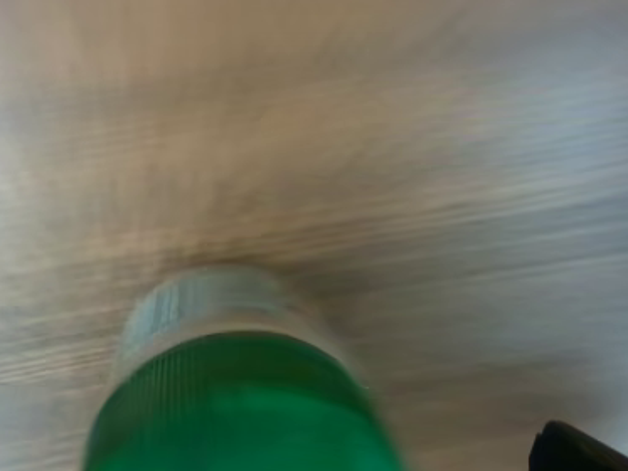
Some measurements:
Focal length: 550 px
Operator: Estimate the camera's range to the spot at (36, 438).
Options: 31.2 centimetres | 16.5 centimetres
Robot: 16.5 centimetres
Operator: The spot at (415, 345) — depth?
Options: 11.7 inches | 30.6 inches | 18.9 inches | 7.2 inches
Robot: 7.2 inches
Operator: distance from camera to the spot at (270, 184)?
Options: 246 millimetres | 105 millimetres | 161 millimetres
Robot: 161 millimetres
